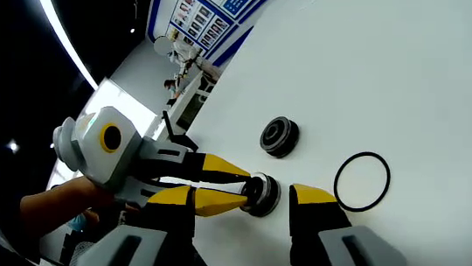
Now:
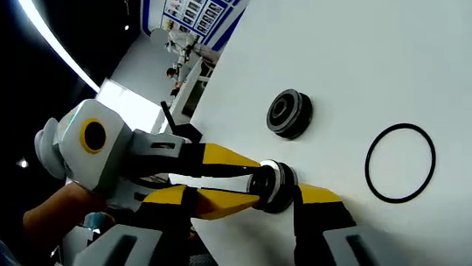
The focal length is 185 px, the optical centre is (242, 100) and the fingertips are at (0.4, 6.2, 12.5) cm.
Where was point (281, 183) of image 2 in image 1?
[267, 192]
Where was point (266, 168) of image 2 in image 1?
[255, 179]
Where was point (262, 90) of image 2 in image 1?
[256, 113]
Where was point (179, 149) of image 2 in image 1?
[183, 156]
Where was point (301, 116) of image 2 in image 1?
[289, 140]
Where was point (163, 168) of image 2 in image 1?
[167, 171]
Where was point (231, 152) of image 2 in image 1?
[227, 163]
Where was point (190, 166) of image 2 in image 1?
[191, 172]
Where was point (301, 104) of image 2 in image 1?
[289, 130]
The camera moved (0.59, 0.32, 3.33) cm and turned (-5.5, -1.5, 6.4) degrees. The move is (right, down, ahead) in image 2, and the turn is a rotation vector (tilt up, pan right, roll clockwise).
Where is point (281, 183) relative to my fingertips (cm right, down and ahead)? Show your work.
Match in image 1: (267, 192)
Lens distortion: too large to triangulate
Depth by eye ≈ 11.7 cm
Right of the camera ≈ 2.7 cm
Down from the camera ≈ 5.8 cm
Offset = (right, down, depth) − fingertips = (2.7, 5.8, 11.7) − (0.4, 6.2, 12.5) = (2.3, -0.4, -0.8) cm
Between the fingers? maybe
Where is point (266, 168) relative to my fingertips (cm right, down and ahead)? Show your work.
Match in image 1: (255, 179)
Lens distortion: too large to triangulate
Depth by eye ≈ 13.3 cm
Right of the camera ≈ 1.8 cm
Down from the camera ≈ 5.2 cm
Offset = (right, down, depth) − fingertips = (1.8, 5.2, 13.3) − (0.4, 6.2, 12.5) = (1.4, -1.0, 0.8) cm
Between the fingers? maybe
